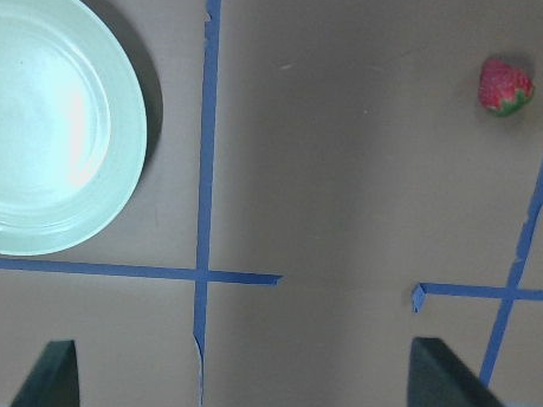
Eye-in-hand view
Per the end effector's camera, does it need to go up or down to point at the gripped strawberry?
up
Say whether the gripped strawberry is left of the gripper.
No
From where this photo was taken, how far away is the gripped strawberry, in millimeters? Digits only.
337
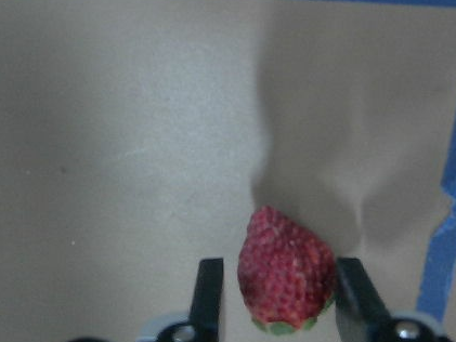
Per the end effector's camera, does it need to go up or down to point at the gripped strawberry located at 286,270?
up
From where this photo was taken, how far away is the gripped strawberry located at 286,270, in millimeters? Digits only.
147
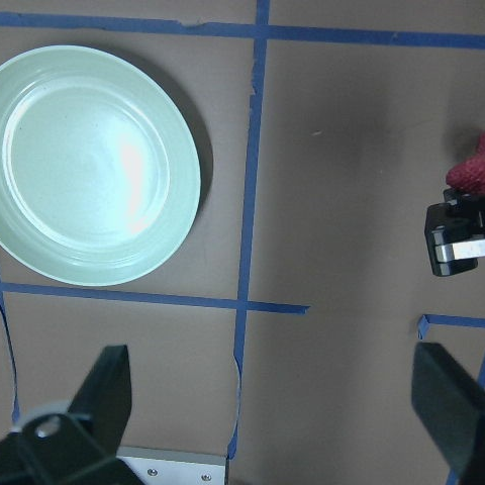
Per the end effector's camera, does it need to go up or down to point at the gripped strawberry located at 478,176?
up
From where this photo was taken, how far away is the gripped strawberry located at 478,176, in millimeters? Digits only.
304
